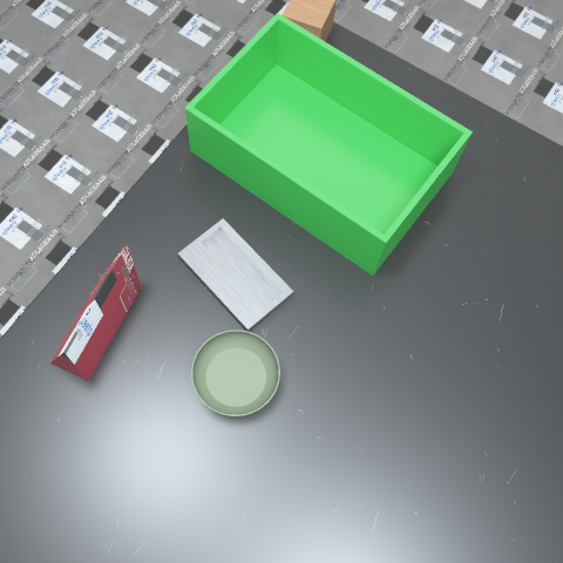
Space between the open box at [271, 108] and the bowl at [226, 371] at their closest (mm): 139 mm
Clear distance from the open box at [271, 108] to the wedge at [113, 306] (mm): 166 mm
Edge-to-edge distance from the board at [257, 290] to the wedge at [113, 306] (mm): 51 mm
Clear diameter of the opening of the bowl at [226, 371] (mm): 88 mm
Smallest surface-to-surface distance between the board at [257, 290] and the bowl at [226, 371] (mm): 7 mm
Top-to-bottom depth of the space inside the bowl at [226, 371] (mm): 18 mm
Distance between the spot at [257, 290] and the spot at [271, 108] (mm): 237 mm
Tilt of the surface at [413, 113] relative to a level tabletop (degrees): 90°
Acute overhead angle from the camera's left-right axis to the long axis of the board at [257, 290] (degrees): 48°
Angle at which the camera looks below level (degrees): 68°
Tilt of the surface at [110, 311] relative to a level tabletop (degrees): 90°
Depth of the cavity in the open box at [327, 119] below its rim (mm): 80 mm
